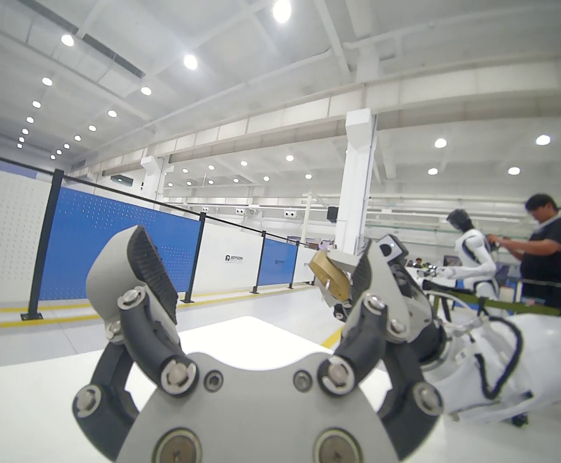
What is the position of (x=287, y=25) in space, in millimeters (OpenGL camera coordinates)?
(557, 5144, -4878)

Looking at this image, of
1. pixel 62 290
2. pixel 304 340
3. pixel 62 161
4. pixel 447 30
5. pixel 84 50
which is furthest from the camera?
pixel 62 161

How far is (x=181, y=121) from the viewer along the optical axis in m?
8.62

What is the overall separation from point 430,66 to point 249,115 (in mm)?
5533

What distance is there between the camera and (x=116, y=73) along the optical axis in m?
6.46

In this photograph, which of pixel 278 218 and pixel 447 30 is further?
pixel 278 218

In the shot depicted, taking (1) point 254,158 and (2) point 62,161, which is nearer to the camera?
(1) point 254,158

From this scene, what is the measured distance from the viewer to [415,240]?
22.216 feet

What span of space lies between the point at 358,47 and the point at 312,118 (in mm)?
2072

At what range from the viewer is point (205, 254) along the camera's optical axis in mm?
2839

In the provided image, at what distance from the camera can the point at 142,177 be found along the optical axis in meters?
9.38

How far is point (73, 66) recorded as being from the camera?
6.13m

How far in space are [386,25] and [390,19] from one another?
14.2 cm

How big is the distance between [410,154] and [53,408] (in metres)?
8.83

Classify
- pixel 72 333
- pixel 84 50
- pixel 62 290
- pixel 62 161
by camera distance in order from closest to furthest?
pixel 72 333 → pixel 62 290 → pixel 84 50 → pixel 62 161

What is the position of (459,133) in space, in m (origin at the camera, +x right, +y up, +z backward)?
(5.492, 2.847, -5.526)

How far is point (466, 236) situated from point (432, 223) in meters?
5.74

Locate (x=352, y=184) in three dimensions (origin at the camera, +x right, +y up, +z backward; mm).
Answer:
(2591, 1470, -6204)

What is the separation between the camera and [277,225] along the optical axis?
8.17 m

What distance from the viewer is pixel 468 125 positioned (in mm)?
5253

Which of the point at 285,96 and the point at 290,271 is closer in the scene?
the point at 290,271

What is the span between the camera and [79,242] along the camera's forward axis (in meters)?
1.71

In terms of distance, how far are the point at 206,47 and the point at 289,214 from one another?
5.79m
